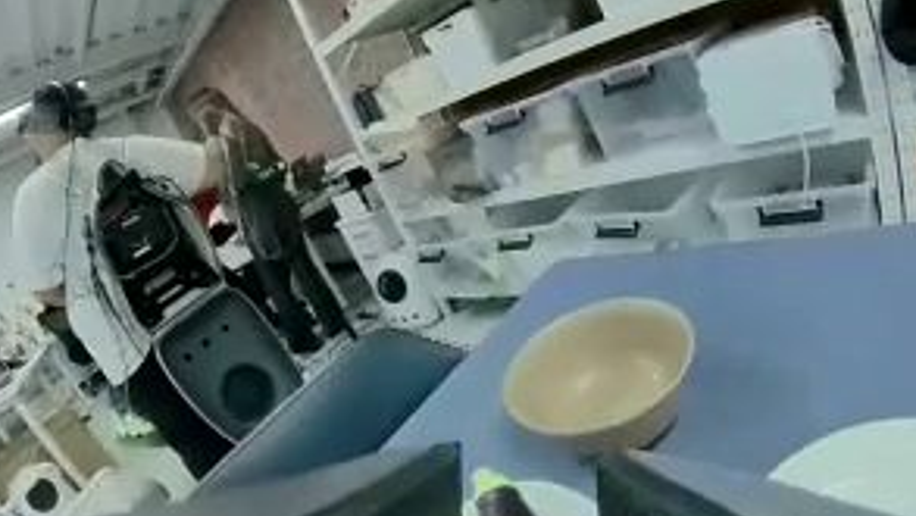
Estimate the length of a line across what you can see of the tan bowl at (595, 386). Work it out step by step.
Real span ≈ 10.4 cm
Opposite edges: (523, 349), (676, 392)
Span in pixels = √((676 - 523)² + (392 - 349)²) = 159 px
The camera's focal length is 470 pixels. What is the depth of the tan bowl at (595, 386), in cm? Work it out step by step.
Distance = focal length × real span / span in pixels = 470 × 10.4 / 159 = 30.7 cm
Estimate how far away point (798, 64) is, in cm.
95.6
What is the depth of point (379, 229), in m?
2.47
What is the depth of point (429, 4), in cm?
192.9
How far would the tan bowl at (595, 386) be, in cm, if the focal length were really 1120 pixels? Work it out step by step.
Distance = focal length × real span / span in pixels = 1120 × 10.4 / 159 = 73.3 cm
